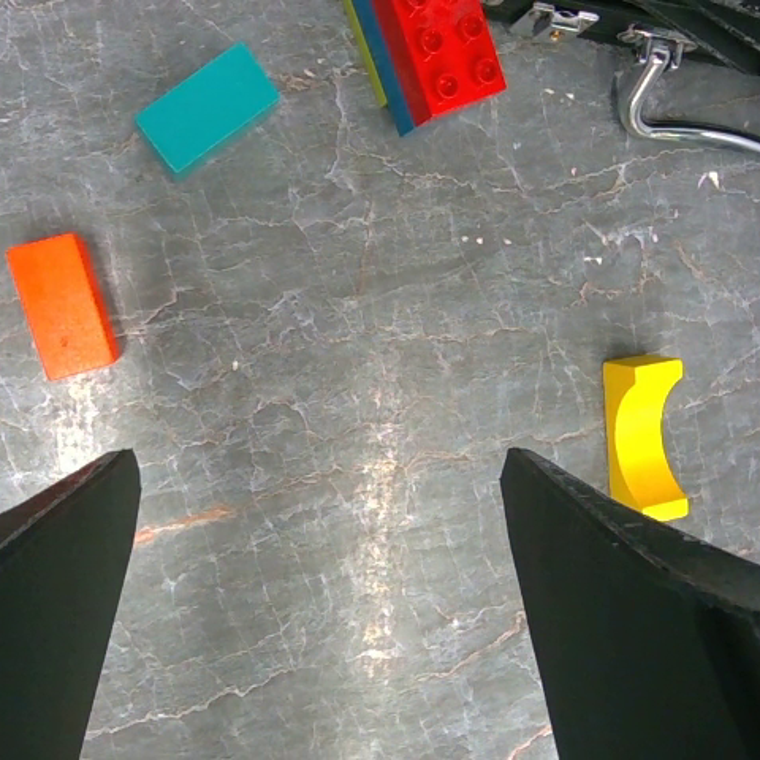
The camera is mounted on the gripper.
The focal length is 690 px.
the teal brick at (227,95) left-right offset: 3.5 cm to the left.
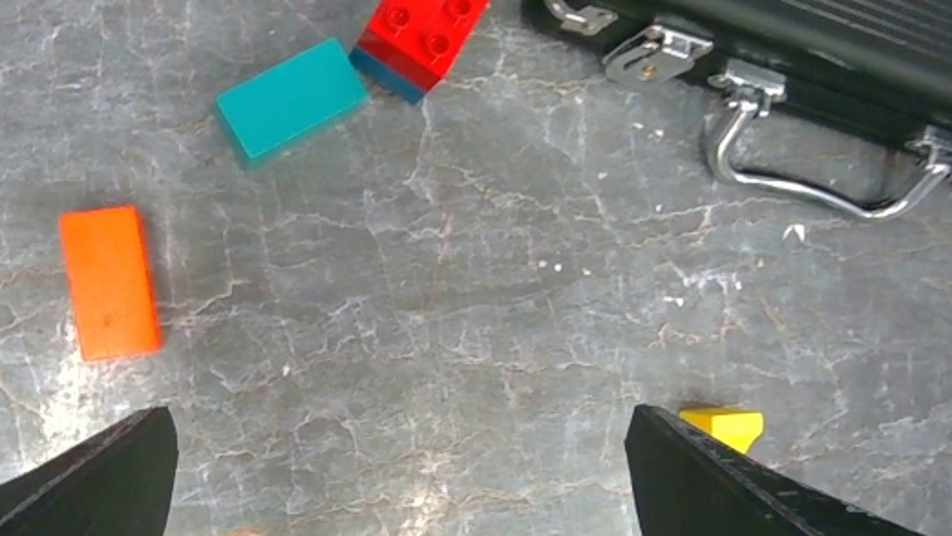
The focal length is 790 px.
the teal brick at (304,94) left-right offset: 3.6 cm to the left.
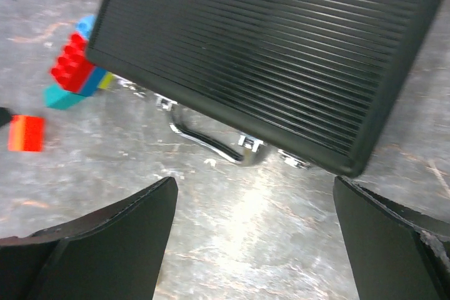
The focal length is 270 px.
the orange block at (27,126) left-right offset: 32.2 cm to the left.
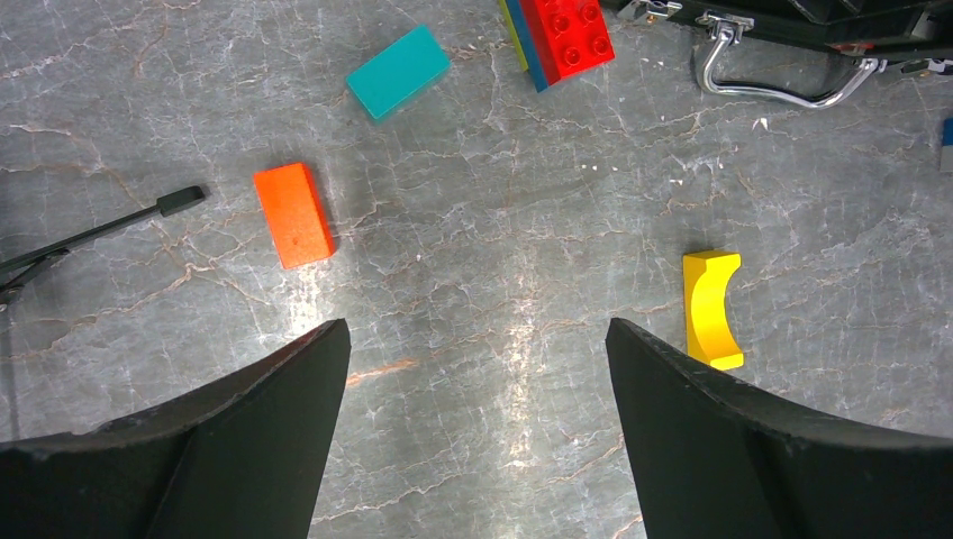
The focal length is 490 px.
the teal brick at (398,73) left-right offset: 4.1 cm to the left.
